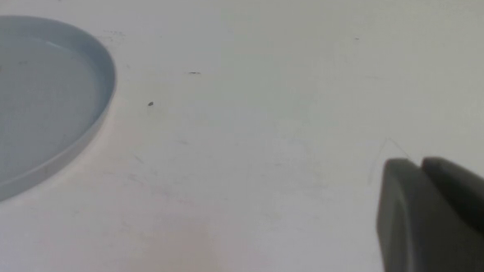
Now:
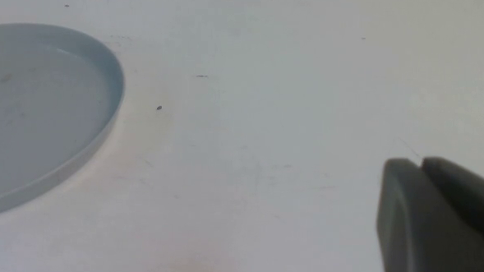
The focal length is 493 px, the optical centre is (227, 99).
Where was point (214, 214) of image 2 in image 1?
[204, 211]
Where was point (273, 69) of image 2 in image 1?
[266, 67]
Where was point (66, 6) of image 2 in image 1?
out of view
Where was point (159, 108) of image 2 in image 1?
[151, 104]
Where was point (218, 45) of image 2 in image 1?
[212, 42]
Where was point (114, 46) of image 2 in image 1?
[106, 41]
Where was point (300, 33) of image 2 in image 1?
[293, 32]
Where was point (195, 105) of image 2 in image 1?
[187, 102]
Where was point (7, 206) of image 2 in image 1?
out of view
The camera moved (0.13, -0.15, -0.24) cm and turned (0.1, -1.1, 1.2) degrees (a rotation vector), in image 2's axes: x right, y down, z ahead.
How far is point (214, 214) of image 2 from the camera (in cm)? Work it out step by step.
In image 1: (204, 211)
Lens distortion: small
With the camera's turn undone = (204, 211) rotated by (-0.1, 1.1, -1.2) degrees = (216, 212)
Parallax in x = 216 − 214 = 2 px, too small to triangulate
Depth by eye ≈ 26.9 cm
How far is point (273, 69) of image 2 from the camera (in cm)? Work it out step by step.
In image 1: (266, 67)
Lens distortion: small
With the camera's turn undone = (266, 67) rotated by (-0.1, 1.1, -1.2) degrees = (275, 67)
Parallax in x = 275 − 273 = 2 px, too small to triangulate
Depth by eye ≈ 37.0 cm
